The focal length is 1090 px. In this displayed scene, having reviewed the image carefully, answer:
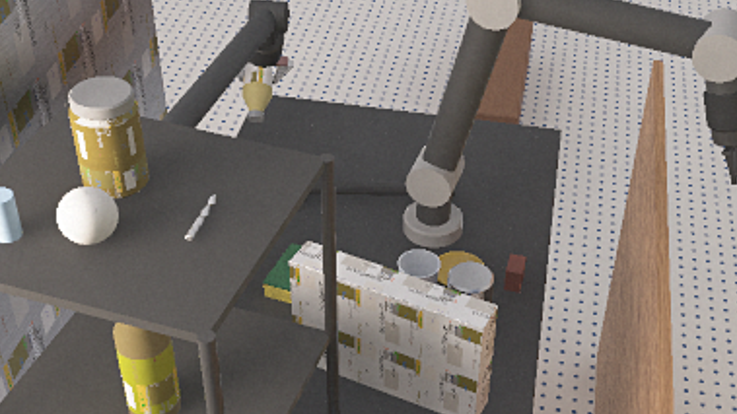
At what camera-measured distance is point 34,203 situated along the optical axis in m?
1.161

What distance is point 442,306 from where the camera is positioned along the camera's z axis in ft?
5.075

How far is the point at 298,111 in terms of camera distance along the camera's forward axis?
2.298 metres

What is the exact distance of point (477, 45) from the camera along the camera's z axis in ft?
5.563

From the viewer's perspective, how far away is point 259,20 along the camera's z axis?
184.9cm

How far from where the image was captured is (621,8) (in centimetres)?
162.2

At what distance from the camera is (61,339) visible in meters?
1.390

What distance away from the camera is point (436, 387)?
1.629 meters

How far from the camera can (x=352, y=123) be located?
2.266m
